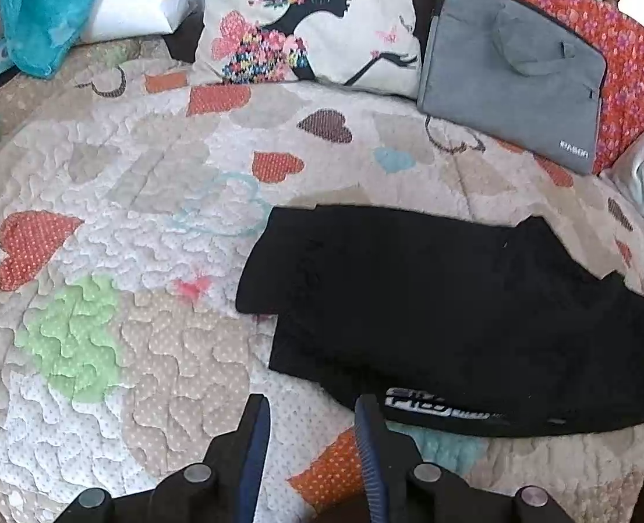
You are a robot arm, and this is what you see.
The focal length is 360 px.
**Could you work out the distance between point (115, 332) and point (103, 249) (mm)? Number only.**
85

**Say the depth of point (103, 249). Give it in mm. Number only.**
258

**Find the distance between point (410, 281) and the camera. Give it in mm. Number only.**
277

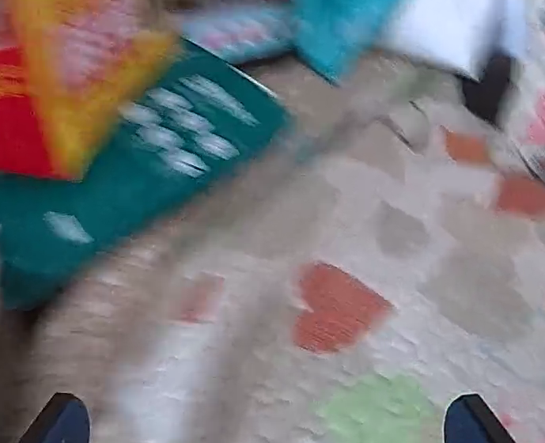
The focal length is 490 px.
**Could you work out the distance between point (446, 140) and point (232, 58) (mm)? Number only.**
304

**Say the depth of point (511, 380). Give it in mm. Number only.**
361

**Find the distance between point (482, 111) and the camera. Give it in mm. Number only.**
717

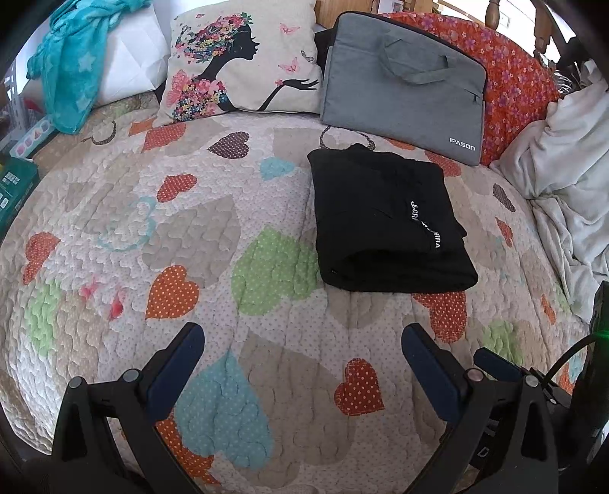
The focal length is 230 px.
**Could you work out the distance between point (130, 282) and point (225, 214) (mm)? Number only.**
136

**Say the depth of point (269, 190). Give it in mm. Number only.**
293

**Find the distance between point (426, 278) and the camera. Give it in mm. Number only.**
206

